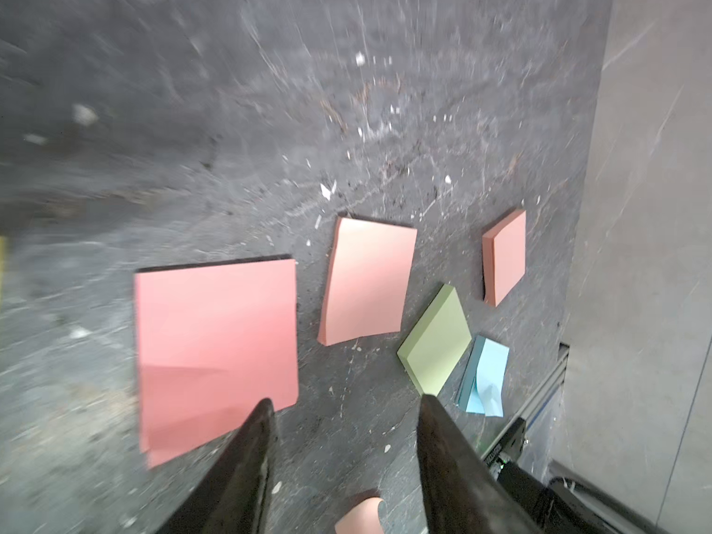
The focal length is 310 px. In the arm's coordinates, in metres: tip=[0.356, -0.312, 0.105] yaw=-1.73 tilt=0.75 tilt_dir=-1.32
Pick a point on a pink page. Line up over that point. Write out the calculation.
Pink page: pixel (215, 343)
Spot straight below the gripper: (238, 322)
Error right in the image ≈ -0.011 m
Error up in the image ≈ -0.007 m
Image right, in the arm's axes = (cos(yaw), sin(yaw)) = (cos(-1.73), sin(-1.73)) = (-0.159, -0.987)
Image up, in the arm's axes = (-sin(yaw), cos(yaw)) = (0.987, -0.159)
Move = error right × image right + error up × image up = -0.011 × (-0.159, -0.987) + (-0.007) × (0.987, -0.159) = (-0.005, 0.012) m
Goal = tip + move = (0.356, -0.312) + (-0.005, 0.012) = (0.351, -0.300) m
Length of the move = √((-0.005)² + 0.012²) = 0.013 m
Lined up before the move (within 0.02 m)? 0.013 < 0.02, so yes
